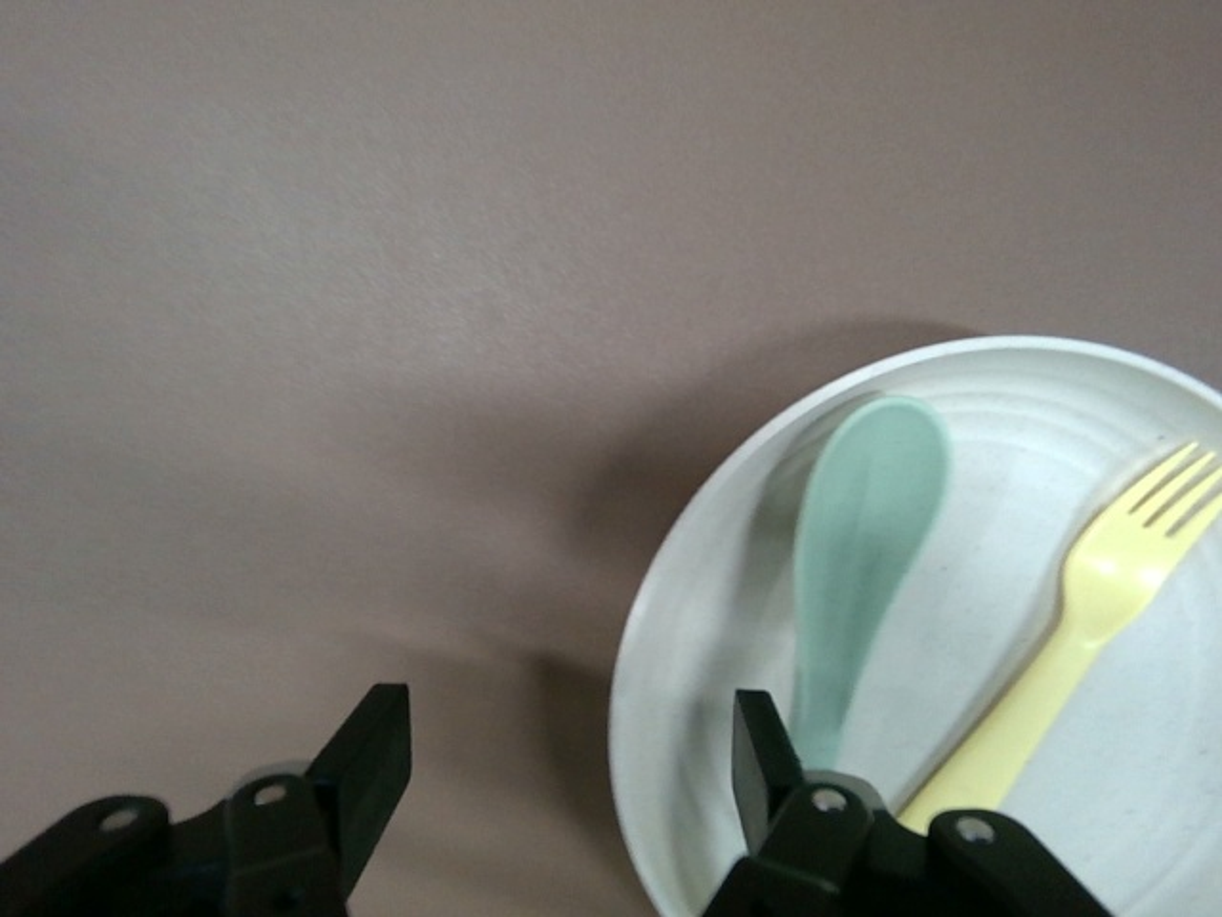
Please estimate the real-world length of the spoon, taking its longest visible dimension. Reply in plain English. Somewhere around 8.2 cm.
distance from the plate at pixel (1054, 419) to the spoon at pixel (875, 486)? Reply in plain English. Estimated: 5.9 cm.
